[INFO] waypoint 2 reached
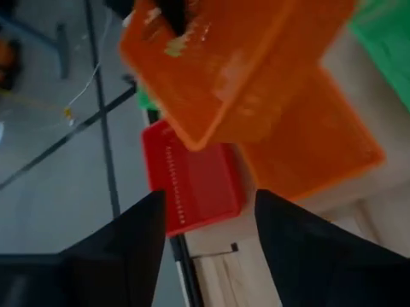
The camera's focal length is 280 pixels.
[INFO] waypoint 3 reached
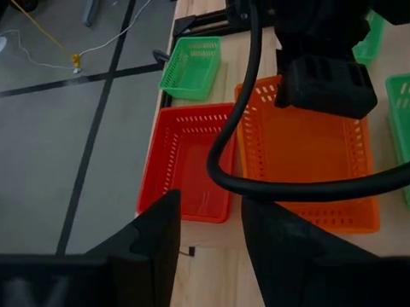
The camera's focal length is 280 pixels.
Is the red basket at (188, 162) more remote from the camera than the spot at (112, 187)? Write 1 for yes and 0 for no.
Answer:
0
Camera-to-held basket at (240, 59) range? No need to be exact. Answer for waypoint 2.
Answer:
23 centimetres
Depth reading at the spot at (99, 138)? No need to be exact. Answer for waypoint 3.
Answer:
190 centimetres
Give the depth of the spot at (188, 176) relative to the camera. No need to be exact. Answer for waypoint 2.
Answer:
40 centimetres
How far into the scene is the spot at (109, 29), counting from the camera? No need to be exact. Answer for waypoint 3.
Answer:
246 centimetres
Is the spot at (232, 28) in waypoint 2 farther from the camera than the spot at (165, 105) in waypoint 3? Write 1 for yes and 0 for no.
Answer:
0
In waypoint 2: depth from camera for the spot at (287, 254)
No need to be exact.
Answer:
8 centimetres
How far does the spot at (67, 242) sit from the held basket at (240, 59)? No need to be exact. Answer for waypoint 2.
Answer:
230 centimetres
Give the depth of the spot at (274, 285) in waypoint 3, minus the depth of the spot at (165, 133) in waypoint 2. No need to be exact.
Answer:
-32 centimetres
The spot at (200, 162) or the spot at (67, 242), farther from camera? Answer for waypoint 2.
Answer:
the spot at (67, 242)
